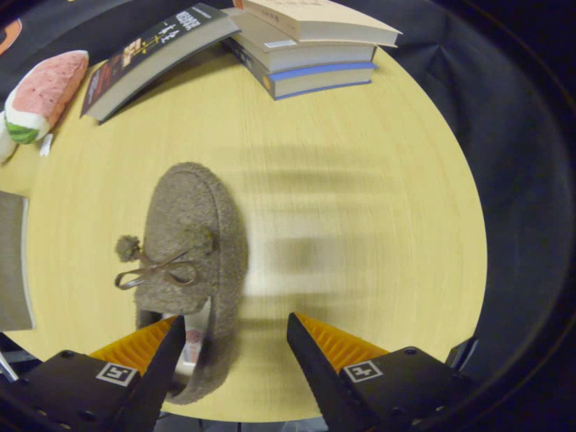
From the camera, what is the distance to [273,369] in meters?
0.170

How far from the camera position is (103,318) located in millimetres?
166

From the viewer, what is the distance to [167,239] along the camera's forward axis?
0.132 metres

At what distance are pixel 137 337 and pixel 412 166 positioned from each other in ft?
1.034

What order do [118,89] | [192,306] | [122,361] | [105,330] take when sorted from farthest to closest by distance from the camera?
1. [118,89]
2. [105,330]
3. [192,306]
4. [122,361]

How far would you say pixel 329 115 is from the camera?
24.7 centimetres

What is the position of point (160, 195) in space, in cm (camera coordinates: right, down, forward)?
(-9.5, -1.8, 15.0)

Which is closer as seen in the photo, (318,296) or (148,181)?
(318,296)

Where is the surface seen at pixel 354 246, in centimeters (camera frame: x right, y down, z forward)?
(6.4, 3.2, 20.8)

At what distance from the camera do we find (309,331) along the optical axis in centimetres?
11.5

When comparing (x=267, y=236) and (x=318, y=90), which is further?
(x=318, y=90)

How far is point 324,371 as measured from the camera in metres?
0.075

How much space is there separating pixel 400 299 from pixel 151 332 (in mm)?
220

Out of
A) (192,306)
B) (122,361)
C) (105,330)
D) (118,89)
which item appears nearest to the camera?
(122,361)

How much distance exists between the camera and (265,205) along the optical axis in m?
0.213

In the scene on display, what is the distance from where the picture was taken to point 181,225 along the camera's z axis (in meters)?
0.139

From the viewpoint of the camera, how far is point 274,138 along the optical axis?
23.4 centimetres

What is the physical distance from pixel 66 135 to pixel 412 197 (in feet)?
1.784

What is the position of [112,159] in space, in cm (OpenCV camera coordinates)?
(-22.3, -8.8, 21.7)

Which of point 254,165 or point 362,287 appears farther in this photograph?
point 254,165

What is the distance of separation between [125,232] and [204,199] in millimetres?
125

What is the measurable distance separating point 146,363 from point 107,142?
31.7 cm

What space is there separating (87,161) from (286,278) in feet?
1.046
